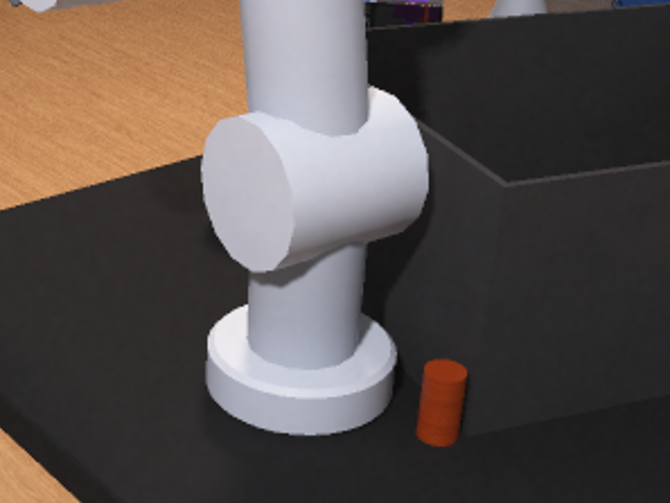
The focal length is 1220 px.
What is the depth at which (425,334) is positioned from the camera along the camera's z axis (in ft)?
2.643

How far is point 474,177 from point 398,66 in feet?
0.925

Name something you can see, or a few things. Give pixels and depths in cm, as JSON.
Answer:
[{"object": "cylinder", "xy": [441, 402], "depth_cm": 74.8}]

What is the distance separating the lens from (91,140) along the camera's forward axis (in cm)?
282.8

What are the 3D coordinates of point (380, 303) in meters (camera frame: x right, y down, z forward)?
(0.031, 0.036, 0.859)

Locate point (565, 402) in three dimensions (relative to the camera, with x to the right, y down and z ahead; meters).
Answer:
(0.146, 0.097, 0.799)

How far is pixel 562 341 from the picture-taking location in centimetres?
77.3

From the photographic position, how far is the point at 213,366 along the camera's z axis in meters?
0.774

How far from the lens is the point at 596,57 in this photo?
1068 mm

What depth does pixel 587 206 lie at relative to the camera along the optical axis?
2.401ft

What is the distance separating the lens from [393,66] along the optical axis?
0.983 m

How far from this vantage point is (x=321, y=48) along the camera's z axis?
0.687 metres
